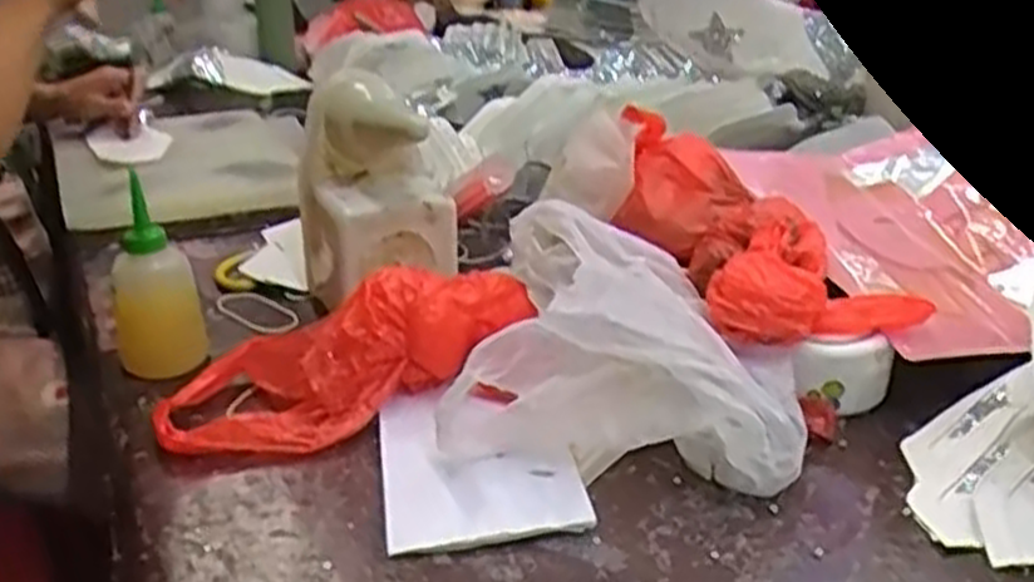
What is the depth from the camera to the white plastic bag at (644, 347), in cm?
69.9
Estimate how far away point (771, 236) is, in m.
0.722
